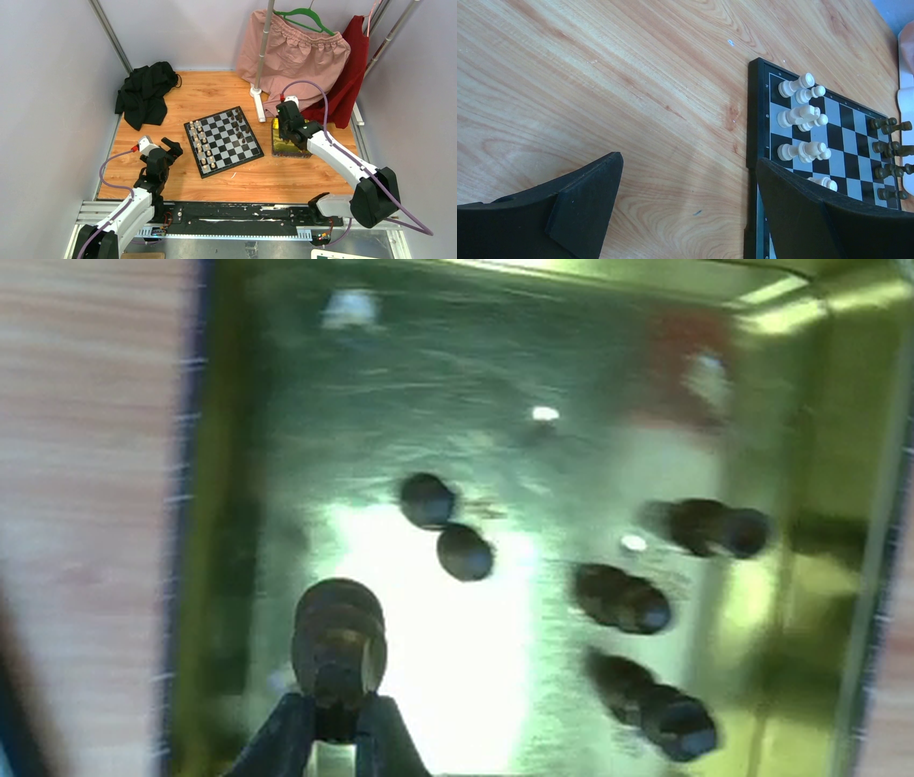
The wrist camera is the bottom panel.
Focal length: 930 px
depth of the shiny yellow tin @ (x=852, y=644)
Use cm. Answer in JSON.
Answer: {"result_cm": 23.7}
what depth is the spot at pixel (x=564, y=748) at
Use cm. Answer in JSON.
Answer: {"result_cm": 27.1}
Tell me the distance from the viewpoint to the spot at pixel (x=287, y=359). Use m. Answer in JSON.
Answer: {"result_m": 0.250}
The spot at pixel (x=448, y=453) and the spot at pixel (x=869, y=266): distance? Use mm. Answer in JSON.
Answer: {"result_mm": 113}
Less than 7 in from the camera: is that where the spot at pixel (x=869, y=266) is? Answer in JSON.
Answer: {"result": false}
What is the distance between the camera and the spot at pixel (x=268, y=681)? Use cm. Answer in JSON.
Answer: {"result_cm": 25.5}
